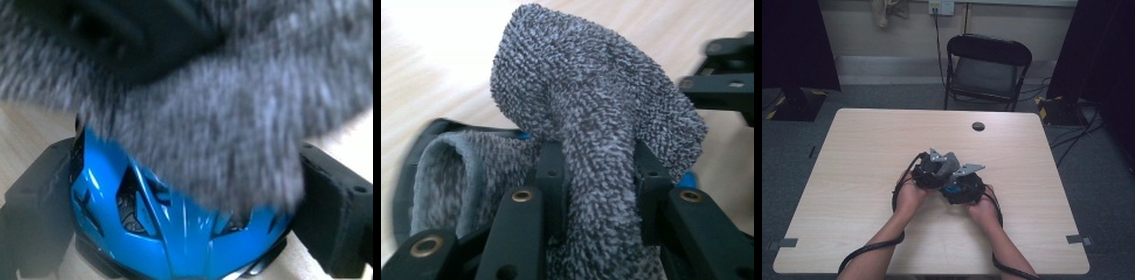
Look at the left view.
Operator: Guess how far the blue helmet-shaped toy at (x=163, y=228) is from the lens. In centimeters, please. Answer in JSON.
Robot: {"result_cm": 6.9}
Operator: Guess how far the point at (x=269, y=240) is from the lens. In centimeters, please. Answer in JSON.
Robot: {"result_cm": 7.3}
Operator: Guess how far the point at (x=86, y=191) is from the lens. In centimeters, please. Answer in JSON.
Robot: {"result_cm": 7.0}
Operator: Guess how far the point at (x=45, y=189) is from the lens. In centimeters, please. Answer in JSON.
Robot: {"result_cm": 6.4}
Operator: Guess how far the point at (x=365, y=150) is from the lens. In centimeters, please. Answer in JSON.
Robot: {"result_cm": 12.4}
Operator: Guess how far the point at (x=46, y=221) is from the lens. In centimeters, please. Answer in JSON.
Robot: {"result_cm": 6.4}
